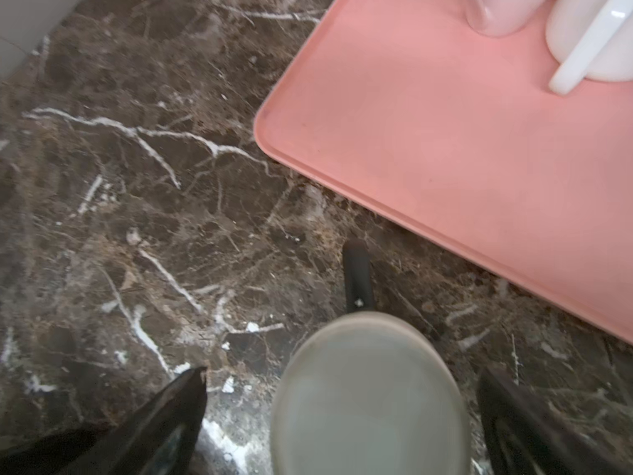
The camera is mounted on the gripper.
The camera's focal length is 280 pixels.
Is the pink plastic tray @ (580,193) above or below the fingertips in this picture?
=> Above
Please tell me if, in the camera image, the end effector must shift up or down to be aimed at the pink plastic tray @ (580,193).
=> Up
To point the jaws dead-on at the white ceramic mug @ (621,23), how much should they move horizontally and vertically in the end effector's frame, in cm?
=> 17.1cm right; 11.2cm up
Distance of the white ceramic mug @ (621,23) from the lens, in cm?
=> About 16.6cm
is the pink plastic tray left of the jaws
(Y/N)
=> N
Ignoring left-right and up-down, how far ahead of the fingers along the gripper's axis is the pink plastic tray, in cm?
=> About 12.8cm
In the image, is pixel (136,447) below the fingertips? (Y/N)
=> Y
